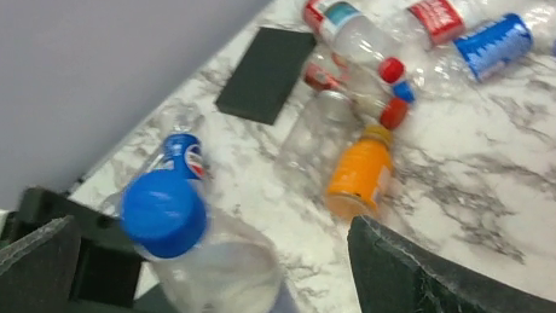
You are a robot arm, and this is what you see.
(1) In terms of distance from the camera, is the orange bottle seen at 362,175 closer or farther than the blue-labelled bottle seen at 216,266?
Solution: farther
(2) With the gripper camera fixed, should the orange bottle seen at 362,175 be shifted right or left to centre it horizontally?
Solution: left
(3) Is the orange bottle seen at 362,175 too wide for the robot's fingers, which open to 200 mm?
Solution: no
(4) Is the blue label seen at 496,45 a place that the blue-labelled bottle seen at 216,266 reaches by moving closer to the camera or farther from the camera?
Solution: farther
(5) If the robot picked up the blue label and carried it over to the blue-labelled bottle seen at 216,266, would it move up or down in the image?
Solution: down
